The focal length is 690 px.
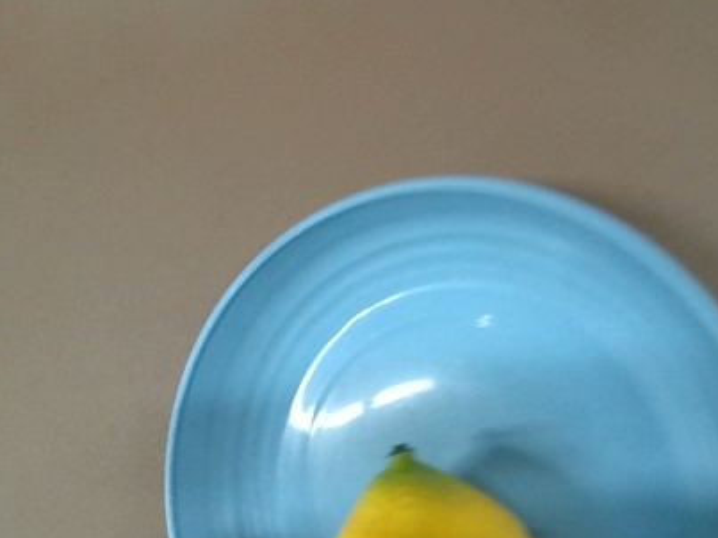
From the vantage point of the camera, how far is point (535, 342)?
19.8 cm

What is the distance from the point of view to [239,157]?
0.873 ft

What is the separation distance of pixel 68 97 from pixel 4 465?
0.537ft

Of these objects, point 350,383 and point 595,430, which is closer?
point 595,430

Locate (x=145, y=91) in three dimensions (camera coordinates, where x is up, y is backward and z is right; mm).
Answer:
(69, -289, -83)

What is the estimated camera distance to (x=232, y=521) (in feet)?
0.773

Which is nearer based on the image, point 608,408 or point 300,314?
point 608,408

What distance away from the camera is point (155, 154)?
28.6 centimetres

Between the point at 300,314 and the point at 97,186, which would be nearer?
the point at 300,314

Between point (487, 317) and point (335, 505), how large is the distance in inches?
3.27

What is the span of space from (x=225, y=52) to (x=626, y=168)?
6.10 inches

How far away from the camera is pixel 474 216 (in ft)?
0.648

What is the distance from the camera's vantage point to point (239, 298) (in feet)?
0.742

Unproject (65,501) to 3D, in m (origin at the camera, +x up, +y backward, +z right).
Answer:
(-0.099, -0.302, -0.124)

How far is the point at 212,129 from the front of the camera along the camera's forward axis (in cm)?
27.3

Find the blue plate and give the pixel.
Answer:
(638, 417)

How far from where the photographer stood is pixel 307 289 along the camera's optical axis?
0.225 m

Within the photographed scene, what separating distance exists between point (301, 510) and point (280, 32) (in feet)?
0.554
